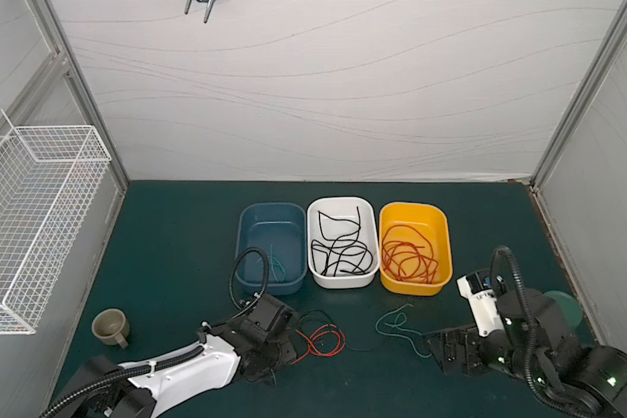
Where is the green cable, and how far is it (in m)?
(403, 338), 0.932 m
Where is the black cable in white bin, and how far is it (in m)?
(340, 250), 1.069 m
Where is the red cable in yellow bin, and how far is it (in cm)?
(408, 256), 107.0 cm
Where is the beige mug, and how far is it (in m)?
(110, 326), 0.934 m
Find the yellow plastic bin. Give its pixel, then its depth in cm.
(415, 239), 111.3 cm
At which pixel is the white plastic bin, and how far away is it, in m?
(343, 252), 1.069 m
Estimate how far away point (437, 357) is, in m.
0.671
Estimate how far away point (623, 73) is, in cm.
94.7
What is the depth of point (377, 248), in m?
1.009
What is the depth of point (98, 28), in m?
0.915
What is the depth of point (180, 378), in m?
0.521
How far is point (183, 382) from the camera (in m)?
0.520
